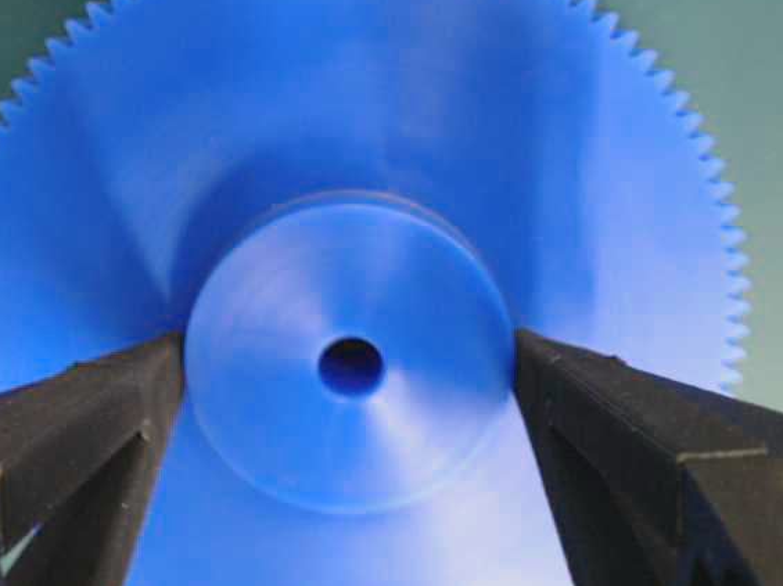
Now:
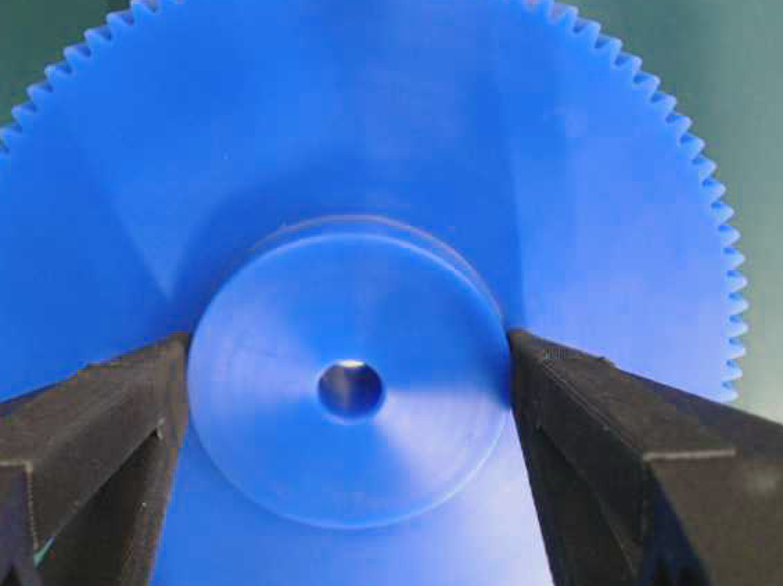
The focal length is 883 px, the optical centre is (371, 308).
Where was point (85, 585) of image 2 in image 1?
on the gripper
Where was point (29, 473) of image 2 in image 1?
on the gripper
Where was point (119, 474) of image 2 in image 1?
on the gripper
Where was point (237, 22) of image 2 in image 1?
out of view
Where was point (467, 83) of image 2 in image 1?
out of view
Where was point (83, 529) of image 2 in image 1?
on the gripper
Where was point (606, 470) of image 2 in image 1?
on the gripper
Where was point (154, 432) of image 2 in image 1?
on the gripper
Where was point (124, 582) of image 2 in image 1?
on the gripper
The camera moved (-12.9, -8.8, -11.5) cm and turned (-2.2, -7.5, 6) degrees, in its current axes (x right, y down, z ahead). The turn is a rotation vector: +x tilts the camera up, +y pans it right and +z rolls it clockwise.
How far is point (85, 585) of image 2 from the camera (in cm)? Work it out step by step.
In image 1: it moves with the camera, so can't triangulate
Estimated depth ≈ 12.4 cm
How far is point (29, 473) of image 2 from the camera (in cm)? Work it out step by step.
In image 1: it moves with the camera, so can't triangulate
Estimated depth ≈ 9.7 cm
